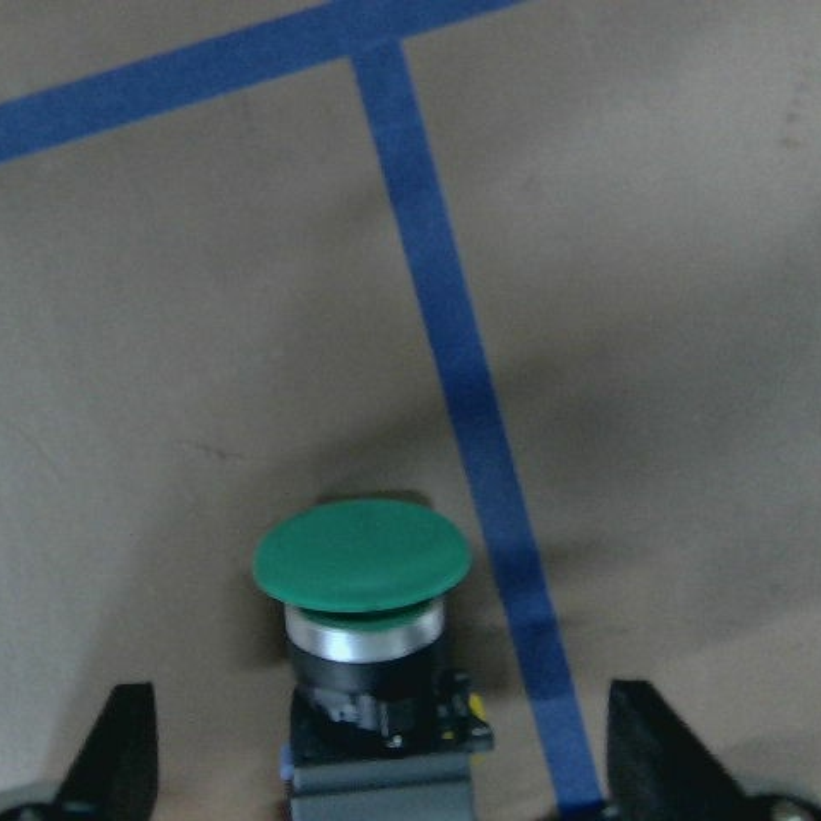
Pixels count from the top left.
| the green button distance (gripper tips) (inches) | 1.6 |
